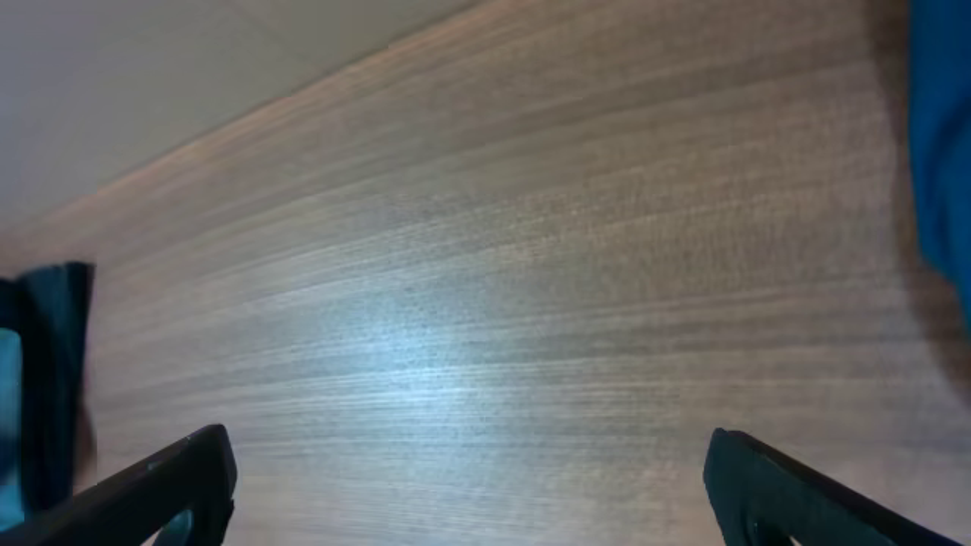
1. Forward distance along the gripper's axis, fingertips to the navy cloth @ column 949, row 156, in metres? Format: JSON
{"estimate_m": 0.115}
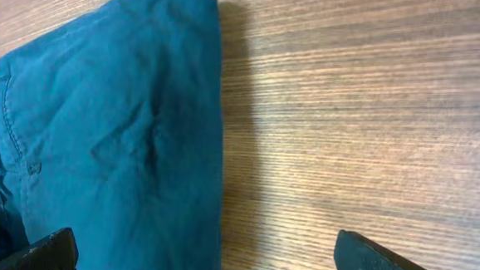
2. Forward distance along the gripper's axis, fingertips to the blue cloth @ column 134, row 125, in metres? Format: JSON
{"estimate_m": 0.086}
